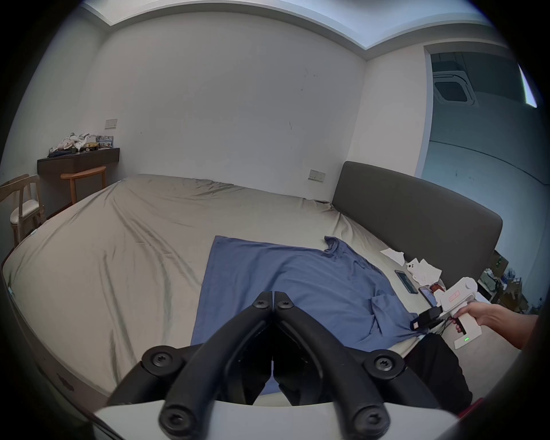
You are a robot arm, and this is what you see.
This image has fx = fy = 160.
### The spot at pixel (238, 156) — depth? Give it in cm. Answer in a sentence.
The spot at pixel (238, 156) sits 132.6 centimeters from the camera.

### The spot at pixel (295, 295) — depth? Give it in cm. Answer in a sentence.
The spot at pixel (295, 295) sits 41.5 centimeters from the camera.

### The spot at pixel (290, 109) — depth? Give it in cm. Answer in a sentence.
The spot at pixel (290, 109) sits 123.5 centimeters from the camera.

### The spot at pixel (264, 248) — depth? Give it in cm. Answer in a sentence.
The spot at pixel (264, 248) sits 59.8 centimeters from the camera.

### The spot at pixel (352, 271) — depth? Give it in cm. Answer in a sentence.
The spot at pixel (352, 271) sits 57.5 centimeters from the camera.

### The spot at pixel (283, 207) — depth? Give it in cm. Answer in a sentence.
The spot at pixel (283, 207) sits 115.0 centimeters from the camera.

